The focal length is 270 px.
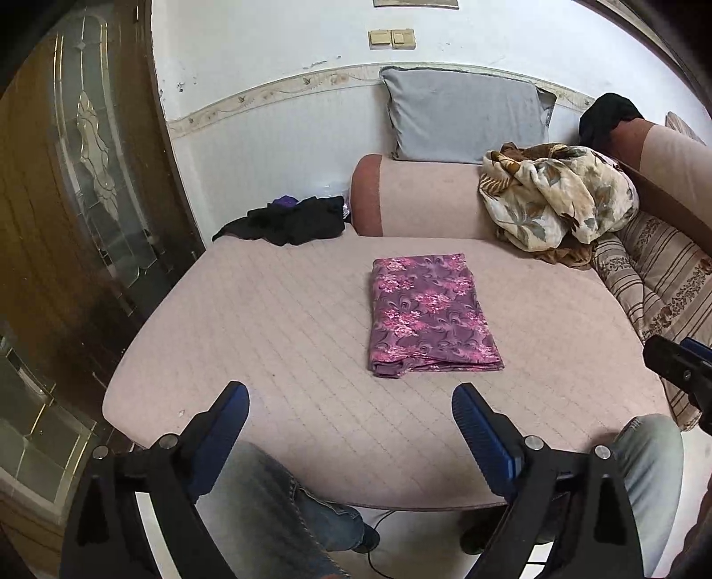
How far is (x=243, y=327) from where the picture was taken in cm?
54.7

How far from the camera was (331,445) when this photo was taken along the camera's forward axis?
0.342 meters

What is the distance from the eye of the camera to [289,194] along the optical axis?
112.1 cm

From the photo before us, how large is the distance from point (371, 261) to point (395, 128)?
1.655 feet

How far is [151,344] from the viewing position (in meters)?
0.531

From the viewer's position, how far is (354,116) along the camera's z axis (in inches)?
34.12

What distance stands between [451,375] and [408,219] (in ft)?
1.766

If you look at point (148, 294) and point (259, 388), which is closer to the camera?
point (259, 388)

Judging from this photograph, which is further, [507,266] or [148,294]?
[148,294]

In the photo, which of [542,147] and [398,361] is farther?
[542,147]

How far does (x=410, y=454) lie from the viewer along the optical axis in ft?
1.053

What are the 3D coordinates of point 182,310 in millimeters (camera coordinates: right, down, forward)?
(-448, 18, 623)

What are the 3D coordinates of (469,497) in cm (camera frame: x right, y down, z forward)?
(15.7, 25.8, 27.2)

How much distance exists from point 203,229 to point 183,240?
0.139 metres

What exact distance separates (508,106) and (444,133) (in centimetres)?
27.9

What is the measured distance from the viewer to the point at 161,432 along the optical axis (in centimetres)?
35.5

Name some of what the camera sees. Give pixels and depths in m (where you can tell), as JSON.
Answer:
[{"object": "floral blanket", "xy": [556, 196], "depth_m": 0.520}, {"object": "pink bolster", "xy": [423, 196], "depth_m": 0.766}, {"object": "grey pillow", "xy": [467, 118], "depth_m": 0.701}, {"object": "pink quilted sofa seat", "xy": [276, 321], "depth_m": 0.552}, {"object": "wooden door", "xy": [67, 201]}]

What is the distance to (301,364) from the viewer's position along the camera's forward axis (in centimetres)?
45.7
